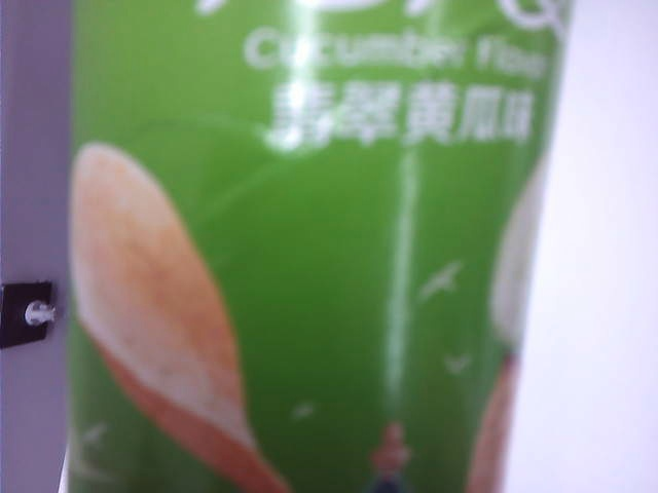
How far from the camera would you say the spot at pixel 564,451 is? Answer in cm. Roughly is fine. The camera is separated from the spot at pixel 564,451 by 24 cm.
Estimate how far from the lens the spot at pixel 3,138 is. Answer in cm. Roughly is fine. The distance from the camera to the spot at pixel 3,138 is 60 cm.
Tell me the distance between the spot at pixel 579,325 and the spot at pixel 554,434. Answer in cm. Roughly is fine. The segment joining the spot at pixel 579,325 and the spot at pixel 554,434 has a length of 6 cm.
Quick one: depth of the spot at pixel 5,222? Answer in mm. Looking through the camera, the spot at pixel 5,222 is about 596 mm away.
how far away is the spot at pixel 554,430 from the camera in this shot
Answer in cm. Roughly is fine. In this image, the depth of the spot at pixel 554,430 is roughly 24 cm.
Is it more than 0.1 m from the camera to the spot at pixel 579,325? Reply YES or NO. YES
